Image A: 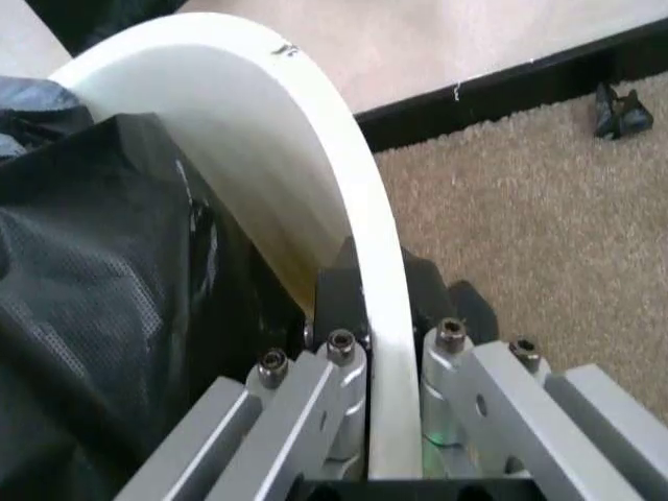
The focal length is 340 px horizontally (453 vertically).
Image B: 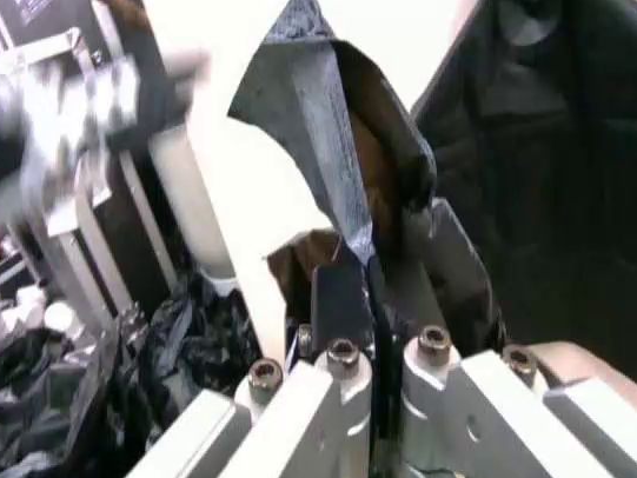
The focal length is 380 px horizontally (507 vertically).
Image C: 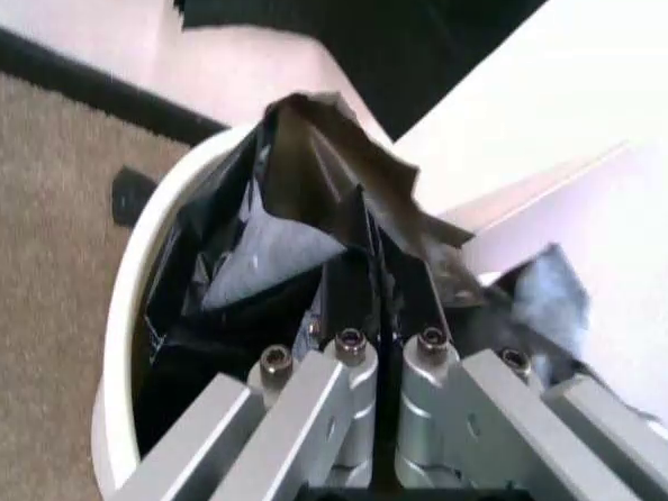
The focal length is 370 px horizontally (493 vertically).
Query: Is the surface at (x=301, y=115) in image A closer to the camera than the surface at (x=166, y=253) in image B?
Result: yes
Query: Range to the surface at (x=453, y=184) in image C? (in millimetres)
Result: 701 mm
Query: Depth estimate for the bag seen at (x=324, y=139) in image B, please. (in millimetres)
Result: 121 mm
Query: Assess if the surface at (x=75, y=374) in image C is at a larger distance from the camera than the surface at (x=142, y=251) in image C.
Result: yes
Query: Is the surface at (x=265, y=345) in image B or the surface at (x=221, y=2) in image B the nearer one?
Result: the surface at (x=221, y=2) in image B
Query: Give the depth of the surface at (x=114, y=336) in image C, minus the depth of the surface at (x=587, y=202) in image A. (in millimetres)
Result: -171 mm
